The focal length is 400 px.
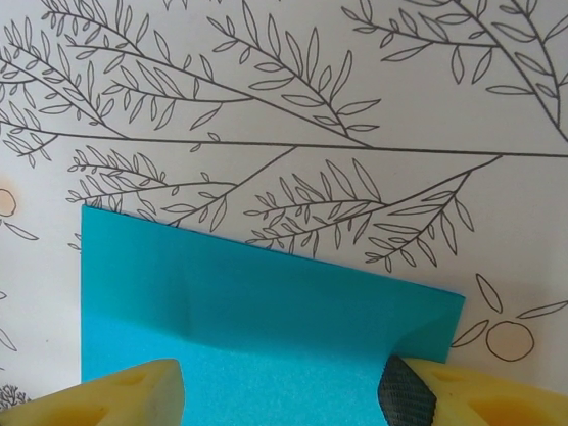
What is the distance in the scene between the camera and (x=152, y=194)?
9.8 centimetres

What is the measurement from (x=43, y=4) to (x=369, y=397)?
0.398 feet

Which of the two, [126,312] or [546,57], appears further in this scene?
[126,312]

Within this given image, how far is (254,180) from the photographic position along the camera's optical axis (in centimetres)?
9.0

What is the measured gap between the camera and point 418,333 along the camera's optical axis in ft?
0.285

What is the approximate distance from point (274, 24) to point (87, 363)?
10.6 cm

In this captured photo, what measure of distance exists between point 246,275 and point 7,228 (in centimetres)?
7.3

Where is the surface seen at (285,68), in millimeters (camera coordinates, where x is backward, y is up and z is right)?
(-83, 30, 0)

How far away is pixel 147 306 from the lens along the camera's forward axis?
10.5cm

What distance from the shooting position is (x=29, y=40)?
0.098 meters

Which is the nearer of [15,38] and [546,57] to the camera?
[546,57]

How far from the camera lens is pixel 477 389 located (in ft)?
0.233

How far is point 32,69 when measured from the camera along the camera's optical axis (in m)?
0.099

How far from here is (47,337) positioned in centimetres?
11.8

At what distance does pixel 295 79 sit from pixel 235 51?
1.4 centimetres

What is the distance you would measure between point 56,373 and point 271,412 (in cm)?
6.9

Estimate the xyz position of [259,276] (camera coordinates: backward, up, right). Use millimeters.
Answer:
(-94, -15, -6)

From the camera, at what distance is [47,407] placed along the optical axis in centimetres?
6.7

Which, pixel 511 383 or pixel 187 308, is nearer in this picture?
pixel 511 383

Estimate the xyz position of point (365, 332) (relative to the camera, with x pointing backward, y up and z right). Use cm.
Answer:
(-9.0, -2.7, 1.9)
